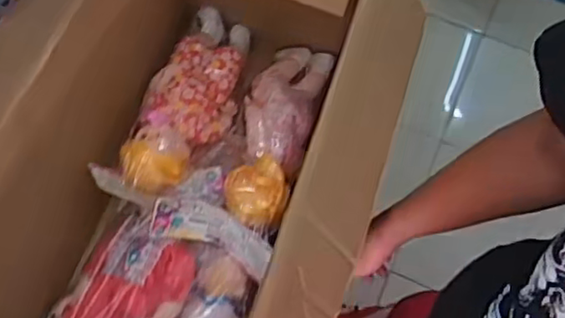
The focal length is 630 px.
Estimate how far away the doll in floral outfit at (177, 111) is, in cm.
91.4
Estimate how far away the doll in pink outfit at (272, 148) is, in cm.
90.7
